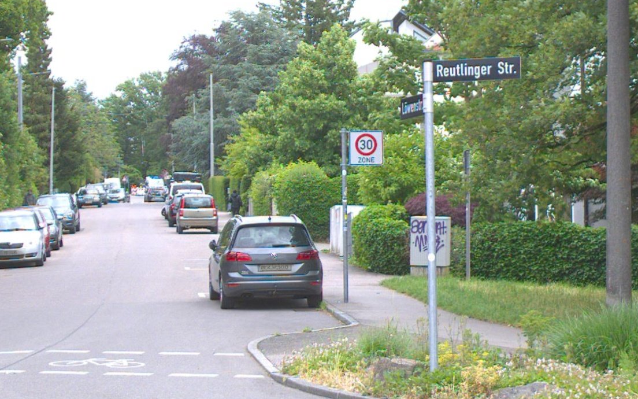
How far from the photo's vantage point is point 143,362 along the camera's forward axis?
885 inches

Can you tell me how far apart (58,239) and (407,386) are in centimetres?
3662

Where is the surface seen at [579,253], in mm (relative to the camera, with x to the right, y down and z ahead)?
(5627, 1166, 42850)

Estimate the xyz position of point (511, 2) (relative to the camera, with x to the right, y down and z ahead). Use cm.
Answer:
(319, -324, 3290)

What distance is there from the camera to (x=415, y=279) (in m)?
38.9

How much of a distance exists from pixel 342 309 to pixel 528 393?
16.3 metres

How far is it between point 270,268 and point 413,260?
1126 centimetres

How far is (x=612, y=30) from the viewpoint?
28.8 meters

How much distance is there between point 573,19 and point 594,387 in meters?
14.4

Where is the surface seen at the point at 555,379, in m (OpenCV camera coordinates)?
(2.00, 1.52, 16.81)

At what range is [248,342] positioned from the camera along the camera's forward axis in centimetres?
2608

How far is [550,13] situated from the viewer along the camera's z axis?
3051cm

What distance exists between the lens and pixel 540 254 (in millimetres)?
43110

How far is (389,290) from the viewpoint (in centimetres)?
3760

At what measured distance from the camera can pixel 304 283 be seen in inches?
1307

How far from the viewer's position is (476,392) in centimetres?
1709
